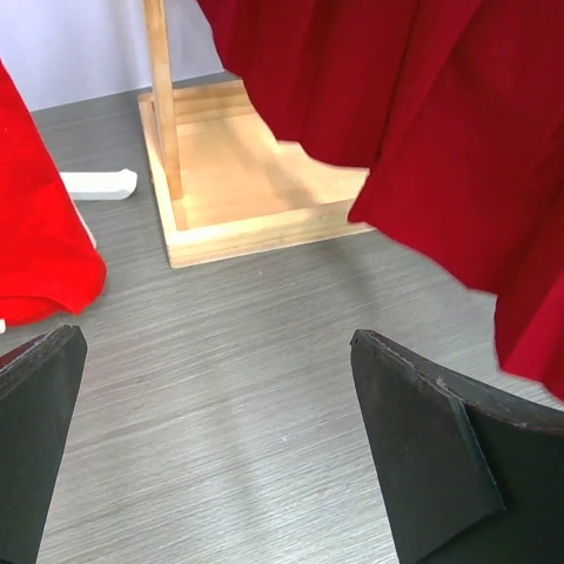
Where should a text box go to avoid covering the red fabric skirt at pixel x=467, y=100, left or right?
Left
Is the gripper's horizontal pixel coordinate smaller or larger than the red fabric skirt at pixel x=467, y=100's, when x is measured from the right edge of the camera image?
Larger
